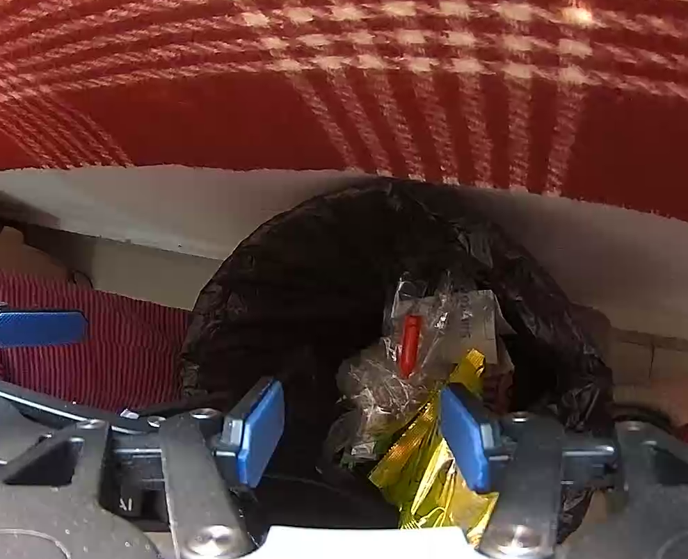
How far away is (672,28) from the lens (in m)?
0.083

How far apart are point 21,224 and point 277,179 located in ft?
2.565

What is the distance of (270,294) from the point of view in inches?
15.88

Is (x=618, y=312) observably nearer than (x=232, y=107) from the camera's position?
No

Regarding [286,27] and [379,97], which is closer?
[286,27]

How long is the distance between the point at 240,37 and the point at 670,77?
0.114m

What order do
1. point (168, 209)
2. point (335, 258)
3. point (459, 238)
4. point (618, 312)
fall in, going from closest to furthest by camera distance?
point (459, 238) → point (335, 258) → point (618, 312) → point (168, 209)

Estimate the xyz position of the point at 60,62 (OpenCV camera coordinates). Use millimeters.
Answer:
(-109, -81, 164)

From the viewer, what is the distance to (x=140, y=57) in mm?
153

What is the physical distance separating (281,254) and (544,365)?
0.202 meters

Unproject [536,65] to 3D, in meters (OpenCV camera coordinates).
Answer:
(0.047, -0.052, 0.113)

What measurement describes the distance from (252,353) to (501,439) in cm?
33.9

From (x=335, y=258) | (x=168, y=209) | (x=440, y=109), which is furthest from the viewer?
(x=168, y=209)

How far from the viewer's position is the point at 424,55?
0.403 feet

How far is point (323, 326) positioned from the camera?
0.444m

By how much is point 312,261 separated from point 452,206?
4.76 inches

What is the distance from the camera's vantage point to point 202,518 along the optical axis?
6.4cm

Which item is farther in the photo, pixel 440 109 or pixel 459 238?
pixel 459 238

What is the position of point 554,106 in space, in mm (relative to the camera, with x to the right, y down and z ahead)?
(56, -47, 126)

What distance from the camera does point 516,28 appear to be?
10.2 centimetres

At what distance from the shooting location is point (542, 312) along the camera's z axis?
278 mm

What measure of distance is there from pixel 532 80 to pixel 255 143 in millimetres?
118

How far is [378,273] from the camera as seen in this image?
1.306ft
